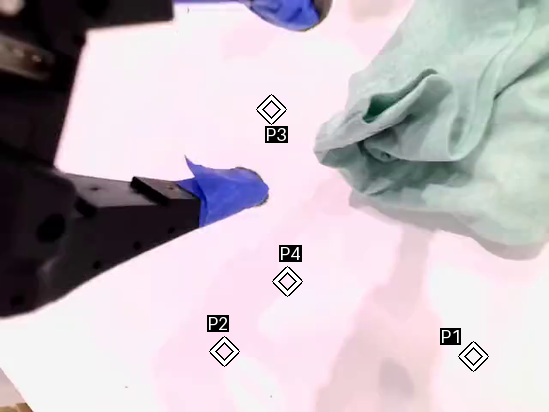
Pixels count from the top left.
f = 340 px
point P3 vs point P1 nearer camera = point P1
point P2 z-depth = 22 cm
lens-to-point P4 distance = 20 cm
